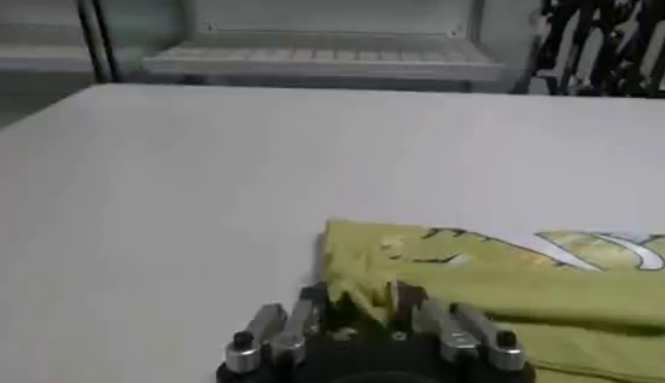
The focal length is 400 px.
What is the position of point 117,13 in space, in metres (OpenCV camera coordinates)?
(-0.502, -0.414, 0.938)

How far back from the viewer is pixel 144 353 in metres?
0.195

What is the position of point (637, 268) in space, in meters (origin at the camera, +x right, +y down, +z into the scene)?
(0.187, 0.047, 0.239)

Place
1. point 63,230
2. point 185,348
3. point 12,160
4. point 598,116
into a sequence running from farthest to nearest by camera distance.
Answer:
point 598,116, point 12,160, point 63,230, point 185,348

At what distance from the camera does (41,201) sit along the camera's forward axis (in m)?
0.316

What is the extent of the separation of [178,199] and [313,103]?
0.266 m

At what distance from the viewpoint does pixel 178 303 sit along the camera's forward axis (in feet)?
0.733

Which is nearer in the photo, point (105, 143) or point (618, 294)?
point (618, 294)

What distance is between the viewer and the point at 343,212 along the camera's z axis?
1.006 ft

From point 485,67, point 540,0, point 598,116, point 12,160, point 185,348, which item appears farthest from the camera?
point 485,67

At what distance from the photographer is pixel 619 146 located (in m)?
0.419

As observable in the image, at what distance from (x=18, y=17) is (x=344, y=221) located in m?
1.547

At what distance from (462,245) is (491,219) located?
6.7 centimetres

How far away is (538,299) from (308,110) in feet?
1.203

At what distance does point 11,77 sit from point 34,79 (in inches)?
4.04

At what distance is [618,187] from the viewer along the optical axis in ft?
1.120

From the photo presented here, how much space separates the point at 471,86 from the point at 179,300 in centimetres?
120.8

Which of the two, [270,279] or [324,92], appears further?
[324,92]

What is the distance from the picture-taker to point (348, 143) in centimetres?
42.0

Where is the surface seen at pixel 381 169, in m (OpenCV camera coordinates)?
(0.046, -0.020, 0.368)

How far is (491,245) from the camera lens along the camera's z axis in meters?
0.245

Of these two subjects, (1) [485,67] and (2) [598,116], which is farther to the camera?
(1) [485,67]

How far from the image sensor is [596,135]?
44.5 cm
